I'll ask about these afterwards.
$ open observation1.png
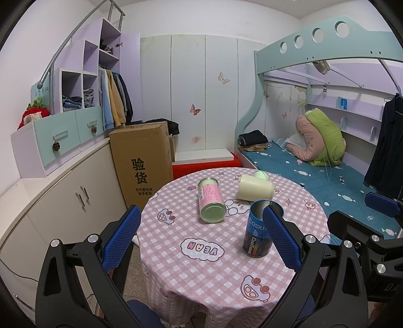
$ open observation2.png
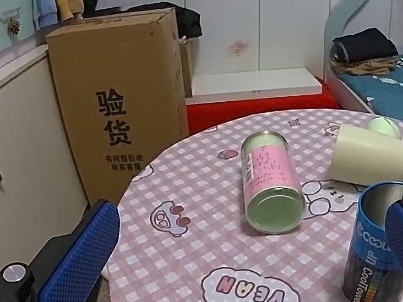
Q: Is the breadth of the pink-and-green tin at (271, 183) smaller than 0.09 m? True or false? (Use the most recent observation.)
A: true
